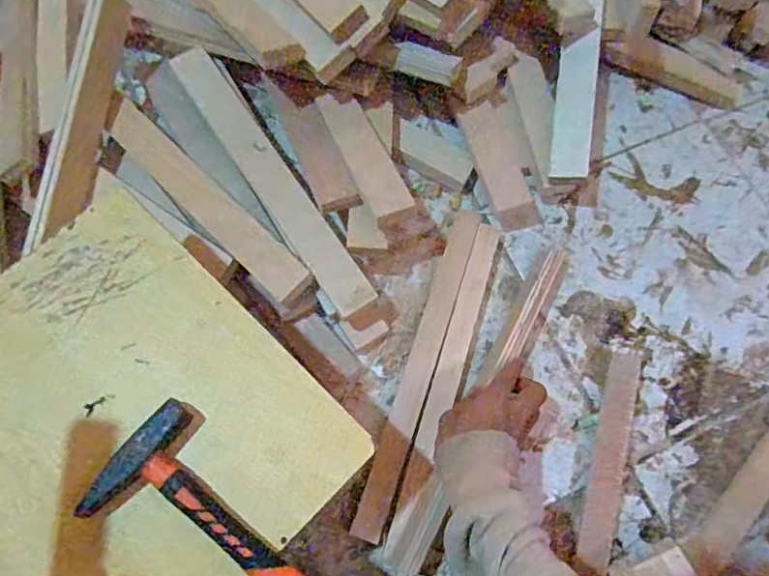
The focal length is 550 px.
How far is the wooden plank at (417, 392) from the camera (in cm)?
54.5
